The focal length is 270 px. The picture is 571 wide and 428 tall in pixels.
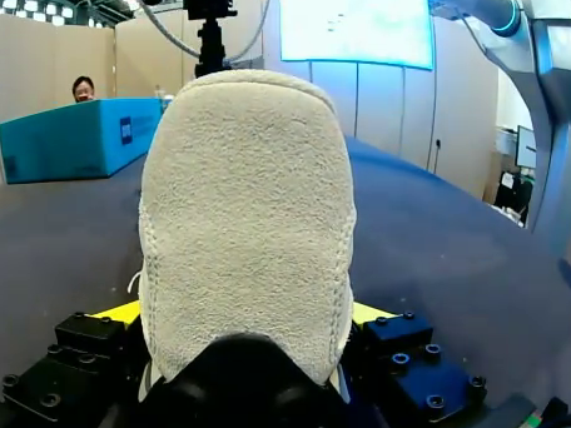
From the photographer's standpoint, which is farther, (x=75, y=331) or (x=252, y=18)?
(x=252, y=18)

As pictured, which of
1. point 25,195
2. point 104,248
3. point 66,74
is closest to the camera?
point 104,248

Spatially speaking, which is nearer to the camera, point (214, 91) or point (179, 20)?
point (214, 91)

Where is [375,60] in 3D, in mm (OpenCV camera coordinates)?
(609, -956, 1423)

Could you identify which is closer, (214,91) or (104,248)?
(214,91)

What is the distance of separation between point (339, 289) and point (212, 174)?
4.5 cm

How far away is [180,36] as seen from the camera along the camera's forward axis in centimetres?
191.8

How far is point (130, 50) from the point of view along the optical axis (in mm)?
1973

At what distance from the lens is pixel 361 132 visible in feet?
7.090

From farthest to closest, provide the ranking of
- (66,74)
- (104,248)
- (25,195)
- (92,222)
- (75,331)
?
(66,74) > (25,195) > (92,222) > (104,248) > (75,331)

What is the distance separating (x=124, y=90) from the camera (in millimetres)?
2140

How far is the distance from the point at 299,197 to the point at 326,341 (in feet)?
0.128

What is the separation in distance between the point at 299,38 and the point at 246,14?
0.757m

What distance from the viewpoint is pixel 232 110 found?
0.060 meters

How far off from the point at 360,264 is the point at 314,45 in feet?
5.761

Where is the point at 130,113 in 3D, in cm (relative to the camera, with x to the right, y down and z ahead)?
(-31.8, -21.2, 45.6)

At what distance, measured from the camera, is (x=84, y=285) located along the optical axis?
0.147 meters

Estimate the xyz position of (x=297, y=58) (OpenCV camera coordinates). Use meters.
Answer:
(0.115, -1.058, 1.592)

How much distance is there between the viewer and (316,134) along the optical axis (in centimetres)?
6.5

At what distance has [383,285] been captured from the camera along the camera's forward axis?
18.2cm

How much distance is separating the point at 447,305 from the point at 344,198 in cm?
15.3

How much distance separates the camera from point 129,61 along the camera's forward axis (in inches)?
79.53

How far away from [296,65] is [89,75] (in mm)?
2025
